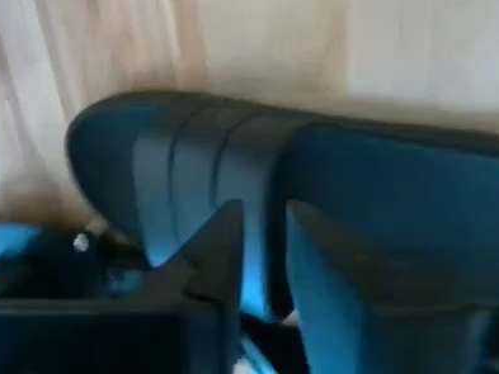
the black slide z distance from camera (centimetres): 19.0
the black slide sideways correction (centimetres; use signs: + is right): +10.1
